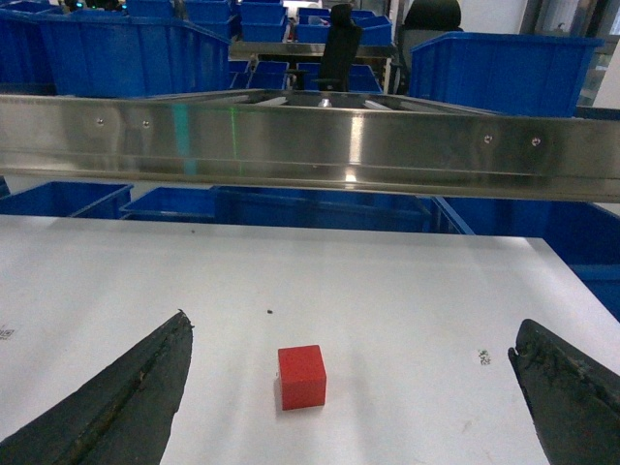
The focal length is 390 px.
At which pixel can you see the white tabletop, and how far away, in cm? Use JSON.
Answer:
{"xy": [387, 281], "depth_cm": 47.1}

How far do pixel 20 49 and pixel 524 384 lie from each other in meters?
1.218

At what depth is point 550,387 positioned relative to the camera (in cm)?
8.5

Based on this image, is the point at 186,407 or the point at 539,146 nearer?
the point at 186,407

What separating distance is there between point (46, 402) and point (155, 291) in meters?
0.152

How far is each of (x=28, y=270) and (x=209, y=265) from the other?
0.698 ft

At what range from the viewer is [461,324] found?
412 mm

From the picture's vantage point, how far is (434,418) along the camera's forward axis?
30.8cm

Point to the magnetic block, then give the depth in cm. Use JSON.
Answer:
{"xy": [301, 377], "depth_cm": 29.9}

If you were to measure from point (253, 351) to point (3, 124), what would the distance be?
1.401ft

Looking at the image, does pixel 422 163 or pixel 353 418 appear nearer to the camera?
pixel 353 418

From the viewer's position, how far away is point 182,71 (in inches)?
36.61

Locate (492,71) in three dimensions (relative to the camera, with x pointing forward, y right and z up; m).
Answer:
(0.879, 0.398, 0.387)

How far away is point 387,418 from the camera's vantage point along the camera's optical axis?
1.007 feet

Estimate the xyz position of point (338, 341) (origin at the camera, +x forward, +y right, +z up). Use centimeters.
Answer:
(37.9, 2.0, -9.9)

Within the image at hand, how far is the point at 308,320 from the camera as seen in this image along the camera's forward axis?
40.5 centimetres

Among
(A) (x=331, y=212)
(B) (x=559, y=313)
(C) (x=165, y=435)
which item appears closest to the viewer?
(C) (x=165, y=435)

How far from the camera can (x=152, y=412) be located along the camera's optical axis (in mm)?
78

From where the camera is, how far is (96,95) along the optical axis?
0.945 metres
